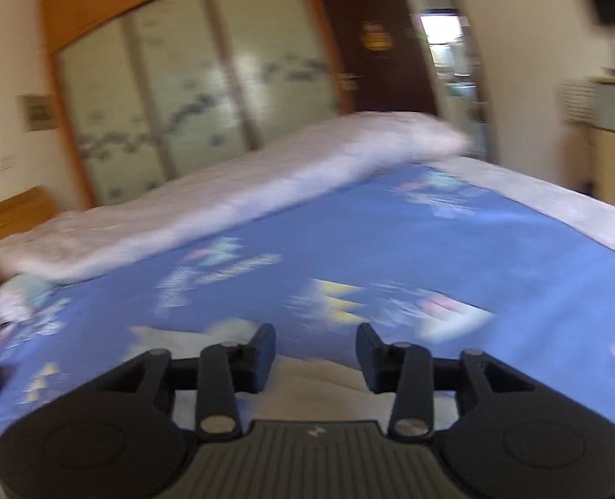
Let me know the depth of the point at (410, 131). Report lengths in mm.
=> 927 millimetres
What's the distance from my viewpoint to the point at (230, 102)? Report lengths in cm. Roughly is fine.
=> 204 centimetres
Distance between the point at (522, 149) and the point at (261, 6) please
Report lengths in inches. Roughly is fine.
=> 77 inches
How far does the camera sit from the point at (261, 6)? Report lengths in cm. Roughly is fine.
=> 179 centimetres
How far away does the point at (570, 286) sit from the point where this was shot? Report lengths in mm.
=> 323 millimetres
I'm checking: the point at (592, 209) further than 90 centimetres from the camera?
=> no
